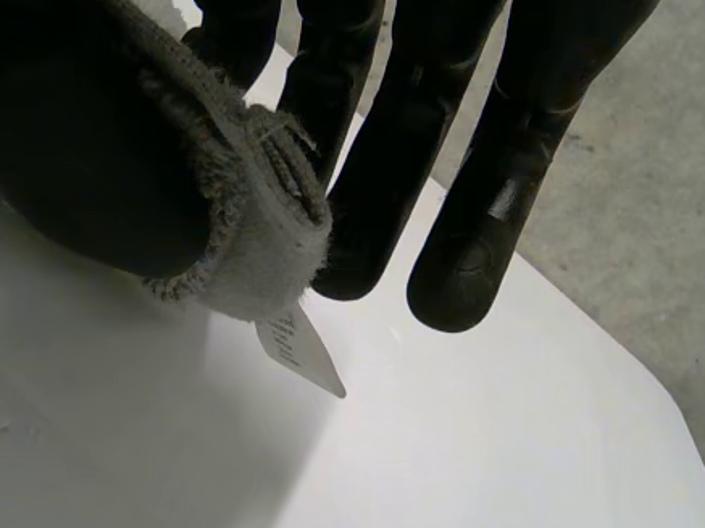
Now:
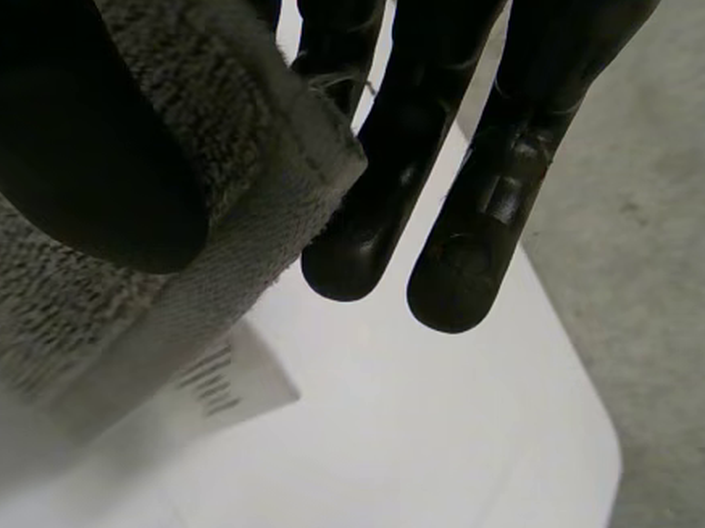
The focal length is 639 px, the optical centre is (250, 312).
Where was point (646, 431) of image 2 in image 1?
[681, 361]
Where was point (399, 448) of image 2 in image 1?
[499, 455]
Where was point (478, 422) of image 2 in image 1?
[548, 400]
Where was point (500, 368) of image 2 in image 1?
[533, 338]
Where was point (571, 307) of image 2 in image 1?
[554, 262]
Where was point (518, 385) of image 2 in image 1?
[556, 350]
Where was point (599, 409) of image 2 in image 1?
[627, 355]
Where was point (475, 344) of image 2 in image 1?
[498, 320]
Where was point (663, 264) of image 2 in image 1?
[628, 182]
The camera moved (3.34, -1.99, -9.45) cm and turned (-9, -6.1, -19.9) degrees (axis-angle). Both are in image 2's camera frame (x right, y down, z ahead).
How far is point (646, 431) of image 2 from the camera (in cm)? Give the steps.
In image 1: (681, 361)
Lens distortion: small
Corrected for the turn = (681, 361) rotated by (9, 6.1, 19.9) degrees = (748, 427)
Parallax in x = 748 − 646 = 102 px
Pixels from centre = 748 − 250 = 498 px
Depth = (focal length × move right − pixels from centre × move ahead) / parallax = (639 × 3.34 − 498 × (-9.45)) / 102 = (2134.26 − (-4706.1)) / 102 = 6840.36 / 102 = 67.1 cm
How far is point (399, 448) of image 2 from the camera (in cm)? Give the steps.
In image 1: (499, 455)
Lens distortion: small
Corrected for the turn = (499, 455) rotated by (9, 6.1, 19.9) degrees = (522, 446)
Parallax in x = 522 − 399 = 123 px
Pixels from centre = 522 − 250 = 272 px
Depth = (focal length × move right − pixels from centre × move ahead) / parallax = (639 × 3.34 − 272 × (-9.45)) / 123 = (2134.26 − (-2570.4)) / 123 = 4704.66 / 123 = 38.2 cm
